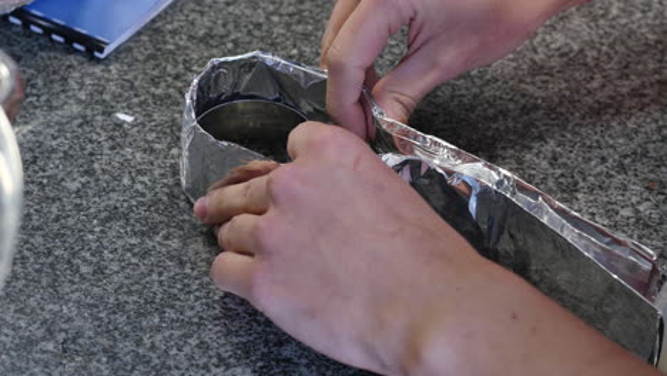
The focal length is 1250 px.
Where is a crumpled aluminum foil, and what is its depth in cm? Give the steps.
Location: (459, 201)
Opposite edges: (194, 81), (660, 299)
Size in pixels = √((660 - 194)² + (299 - 81)²) = 514 px
True size ≈ 29.0 cm
Distance = focal length × true size / size in pixels = 1250 × 29.0 / 514 = 70.5 cm
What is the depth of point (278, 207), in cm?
67.4
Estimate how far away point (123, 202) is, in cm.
75.1
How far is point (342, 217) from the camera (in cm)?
66.5
